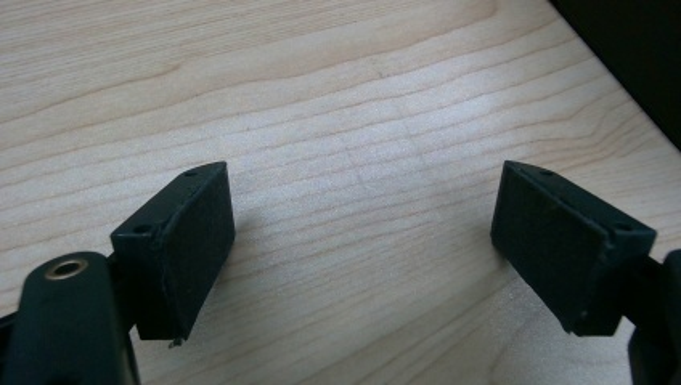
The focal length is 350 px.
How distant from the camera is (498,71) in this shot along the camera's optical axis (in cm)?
12.9

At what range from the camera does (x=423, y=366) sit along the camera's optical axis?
8.8 cm

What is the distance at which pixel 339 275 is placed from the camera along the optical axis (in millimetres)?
97

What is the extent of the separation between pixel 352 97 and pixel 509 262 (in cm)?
7.3

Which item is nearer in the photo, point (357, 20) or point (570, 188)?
point (570, 188)

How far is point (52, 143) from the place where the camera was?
11.4cm

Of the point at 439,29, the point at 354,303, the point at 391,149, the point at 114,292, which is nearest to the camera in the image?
the point at 114,292

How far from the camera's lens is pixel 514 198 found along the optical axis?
0.082 metres

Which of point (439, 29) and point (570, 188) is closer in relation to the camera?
point (570, 188)

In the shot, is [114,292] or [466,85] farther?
[466,85]

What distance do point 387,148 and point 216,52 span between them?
0.248 feet

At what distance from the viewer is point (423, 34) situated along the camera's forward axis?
13.6 centimetres

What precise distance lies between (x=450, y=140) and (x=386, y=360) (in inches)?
2.78

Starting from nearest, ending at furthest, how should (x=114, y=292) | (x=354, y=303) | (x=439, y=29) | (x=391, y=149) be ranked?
(x=114, y=292) < (x=354, y=303) < (x=391, y=149) < (x=439, y=29)

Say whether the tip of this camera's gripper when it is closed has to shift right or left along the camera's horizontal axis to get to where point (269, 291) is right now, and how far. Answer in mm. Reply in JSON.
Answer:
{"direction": "left", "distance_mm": 29}

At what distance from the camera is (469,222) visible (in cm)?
10.4

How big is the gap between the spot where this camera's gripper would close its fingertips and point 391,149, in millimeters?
17

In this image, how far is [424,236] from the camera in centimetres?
10.2

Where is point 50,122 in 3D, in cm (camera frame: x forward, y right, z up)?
(11.8, -9.9, 2.4)

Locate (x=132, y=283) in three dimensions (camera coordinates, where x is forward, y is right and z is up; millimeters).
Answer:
(59, -36, -15)

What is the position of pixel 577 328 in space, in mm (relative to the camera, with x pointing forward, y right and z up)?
(65, 44, -25)

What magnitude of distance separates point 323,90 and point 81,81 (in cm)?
8.8

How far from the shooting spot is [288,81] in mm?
126

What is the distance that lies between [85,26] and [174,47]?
39 millimetres

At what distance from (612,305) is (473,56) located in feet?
0.328

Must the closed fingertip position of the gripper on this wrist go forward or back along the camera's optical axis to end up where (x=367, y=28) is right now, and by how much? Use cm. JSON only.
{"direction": "forward", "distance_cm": 2.6}

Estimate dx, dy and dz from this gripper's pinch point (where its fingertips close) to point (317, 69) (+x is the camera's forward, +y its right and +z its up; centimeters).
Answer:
(1.7, -1.8, 4.7)
